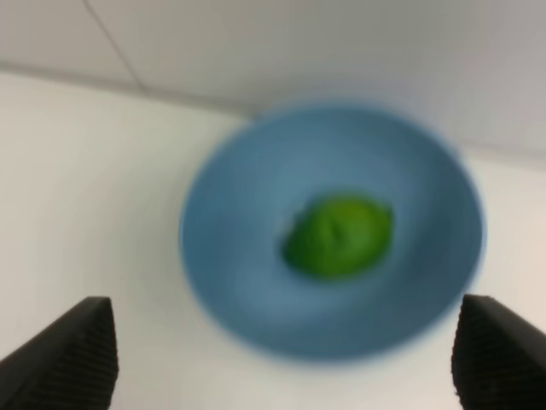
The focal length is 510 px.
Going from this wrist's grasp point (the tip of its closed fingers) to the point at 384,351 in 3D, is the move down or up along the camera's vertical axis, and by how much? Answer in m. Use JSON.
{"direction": "down", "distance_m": 0.052}

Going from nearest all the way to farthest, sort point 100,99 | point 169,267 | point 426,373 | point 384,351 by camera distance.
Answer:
point 384,351 → point 426,373 → point 169,267 → point 100,99

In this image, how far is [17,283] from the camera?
1.518 ft

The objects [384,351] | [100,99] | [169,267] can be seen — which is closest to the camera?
[384,351]

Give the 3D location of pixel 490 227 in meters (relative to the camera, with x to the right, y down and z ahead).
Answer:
(0.170, 0.015, 0.402)

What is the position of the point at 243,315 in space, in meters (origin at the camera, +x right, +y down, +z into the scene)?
(-0.019, 0.075, 0.359)

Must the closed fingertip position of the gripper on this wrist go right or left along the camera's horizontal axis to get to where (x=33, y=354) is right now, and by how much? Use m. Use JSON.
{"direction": "left", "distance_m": 0.046}

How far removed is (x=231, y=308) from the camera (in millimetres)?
356

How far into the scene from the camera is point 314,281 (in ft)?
1.302

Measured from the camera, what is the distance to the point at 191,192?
365 mm

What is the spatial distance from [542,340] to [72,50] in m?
0.474

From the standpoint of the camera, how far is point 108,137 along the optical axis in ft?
1.655

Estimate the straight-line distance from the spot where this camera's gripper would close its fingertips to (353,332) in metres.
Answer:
0.234

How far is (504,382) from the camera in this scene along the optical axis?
99mm

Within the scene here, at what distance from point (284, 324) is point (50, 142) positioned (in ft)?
1.018

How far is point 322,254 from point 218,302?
0.079m

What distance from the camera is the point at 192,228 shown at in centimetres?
36.4

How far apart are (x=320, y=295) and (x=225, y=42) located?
0.669ft

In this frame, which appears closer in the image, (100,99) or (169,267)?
(169,267)

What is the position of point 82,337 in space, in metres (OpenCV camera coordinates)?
(-0.036, 0.025, 0.100)

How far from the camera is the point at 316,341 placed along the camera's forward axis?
34.1 cm

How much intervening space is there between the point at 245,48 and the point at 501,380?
1.090 feet

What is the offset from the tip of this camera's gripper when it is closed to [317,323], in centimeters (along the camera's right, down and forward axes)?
(2.9, 5.1, 24.8)

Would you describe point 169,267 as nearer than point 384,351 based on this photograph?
No

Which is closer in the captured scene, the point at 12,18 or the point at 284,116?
the point at 284,116

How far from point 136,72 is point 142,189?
11.0cm

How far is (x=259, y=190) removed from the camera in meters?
0.408
